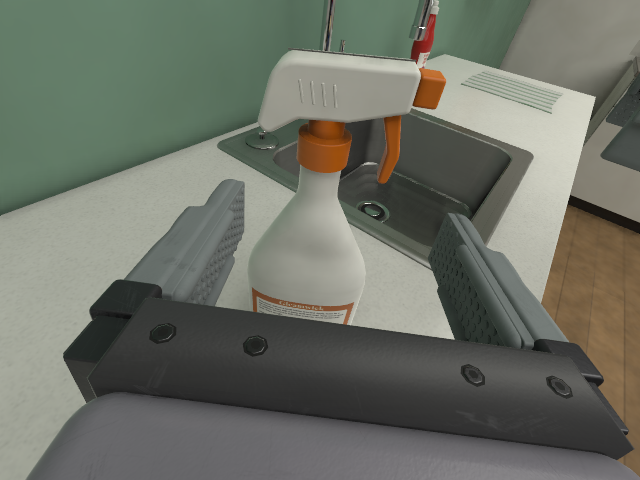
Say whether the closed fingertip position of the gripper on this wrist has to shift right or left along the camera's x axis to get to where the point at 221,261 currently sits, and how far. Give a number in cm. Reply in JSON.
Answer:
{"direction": "left", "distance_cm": 5.0}

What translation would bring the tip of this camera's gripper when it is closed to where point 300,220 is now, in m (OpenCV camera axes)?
(-0.024, -0.005, 0.065)

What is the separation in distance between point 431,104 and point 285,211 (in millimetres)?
117

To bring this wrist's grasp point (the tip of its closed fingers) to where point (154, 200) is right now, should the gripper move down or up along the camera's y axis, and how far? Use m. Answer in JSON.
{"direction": "up", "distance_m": 0.051}

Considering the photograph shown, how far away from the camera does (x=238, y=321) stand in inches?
2.54

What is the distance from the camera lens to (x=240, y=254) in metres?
0.41

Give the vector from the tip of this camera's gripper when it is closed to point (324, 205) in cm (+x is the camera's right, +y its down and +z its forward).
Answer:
(-0.8, -1.5, 5.9)

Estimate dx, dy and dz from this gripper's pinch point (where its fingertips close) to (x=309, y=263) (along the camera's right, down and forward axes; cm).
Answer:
(-1.9, 2.7, 8.8)

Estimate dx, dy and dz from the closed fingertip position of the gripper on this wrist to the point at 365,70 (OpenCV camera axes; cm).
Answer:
(1.2, -7.5, 0.1)

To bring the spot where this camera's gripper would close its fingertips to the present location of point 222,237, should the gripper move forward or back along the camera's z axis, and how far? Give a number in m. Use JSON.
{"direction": "back", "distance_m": 0.043}

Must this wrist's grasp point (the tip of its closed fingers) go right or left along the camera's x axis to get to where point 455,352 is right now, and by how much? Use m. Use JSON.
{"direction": "right", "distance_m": 0.018}

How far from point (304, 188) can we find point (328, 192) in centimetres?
1.6

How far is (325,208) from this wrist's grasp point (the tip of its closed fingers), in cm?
6.2

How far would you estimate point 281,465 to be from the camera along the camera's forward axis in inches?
1.73

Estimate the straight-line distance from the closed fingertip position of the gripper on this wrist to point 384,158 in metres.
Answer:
0.07

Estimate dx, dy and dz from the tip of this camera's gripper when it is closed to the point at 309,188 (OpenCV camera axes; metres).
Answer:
(-0.017, -0.025, 0.051)

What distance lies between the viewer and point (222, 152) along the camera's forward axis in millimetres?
590

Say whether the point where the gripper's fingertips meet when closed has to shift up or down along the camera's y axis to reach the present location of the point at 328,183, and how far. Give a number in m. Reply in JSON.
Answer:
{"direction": "up", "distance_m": 0.028}

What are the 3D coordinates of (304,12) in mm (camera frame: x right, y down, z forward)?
(-33, -477, 653)

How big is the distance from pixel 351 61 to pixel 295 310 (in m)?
0.20
